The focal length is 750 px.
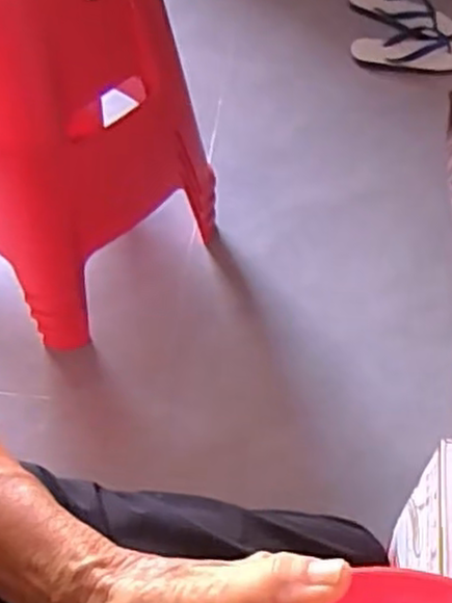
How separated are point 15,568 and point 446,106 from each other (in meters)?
1.42

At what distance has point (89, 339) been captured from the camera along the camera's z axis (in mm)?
1174

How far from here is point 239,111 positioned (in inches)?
60.28

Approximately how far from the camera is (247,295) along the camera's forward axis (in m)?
1.25

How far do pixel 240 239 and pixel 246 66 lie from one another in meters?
0.47

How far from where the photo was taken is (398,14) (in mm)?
1647

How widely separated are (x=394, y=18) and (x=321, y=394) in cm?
94.7

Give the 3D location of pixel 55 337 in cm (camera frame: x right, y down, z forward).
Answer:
(-25.4, 5.3, 115.7)

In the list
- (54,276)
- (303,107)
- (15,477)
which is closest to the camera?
(15,477)

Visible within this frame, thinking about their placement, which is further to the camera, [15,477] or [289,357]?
[289,357]

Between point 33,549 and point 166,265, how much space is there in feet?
3.11

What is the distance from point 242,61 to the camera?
1.59 m

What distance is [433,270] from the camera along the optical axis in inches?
50.32

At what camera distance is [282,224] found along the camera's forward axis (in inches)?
52.54

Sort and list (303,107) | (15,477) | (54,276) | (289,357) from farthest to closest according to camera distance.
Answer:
1. (303,107)
2. (289,357)
3. (54,276)
4. (15,477)

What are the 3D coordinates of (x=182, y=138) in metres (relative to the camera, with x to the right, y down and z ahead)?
(-0.063, -0.247, 1.138)

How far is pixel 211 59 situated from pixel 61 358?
0.77 meters

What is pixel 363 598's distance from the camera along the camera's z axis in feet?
0.98

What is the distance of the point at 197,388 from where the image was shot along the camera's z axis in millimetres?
1168

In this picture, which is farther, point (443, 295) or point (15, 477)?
point (443, 295)

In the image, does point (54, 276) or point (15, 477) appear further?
point (54, 276)

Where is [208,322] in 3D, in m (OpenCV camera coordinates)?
(-0.026, 0.033, 1.222)

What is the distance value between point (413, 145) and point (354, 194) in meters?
0.20
